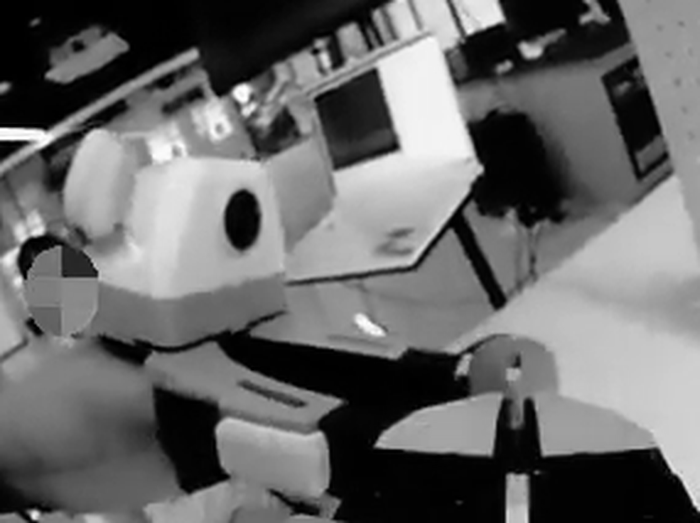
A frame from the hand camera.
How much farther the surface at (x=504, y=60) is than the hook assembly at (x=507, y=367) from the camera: 2612 mm.
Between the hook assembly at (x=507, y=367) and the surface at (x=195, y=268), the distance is 106 mm.
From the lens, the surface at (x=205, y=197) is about 175 mm away.
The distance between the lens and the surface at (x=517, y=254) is 2557 mm.
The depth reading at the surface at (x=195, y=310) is 177 mm.
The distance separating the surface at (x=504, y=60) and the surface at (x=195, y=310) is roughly 2969 mm.
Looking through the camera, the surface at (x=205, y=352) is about 178 mm away.
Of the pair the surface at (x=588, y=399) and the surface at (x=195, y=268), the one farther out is the surface at (x=588, y=399).
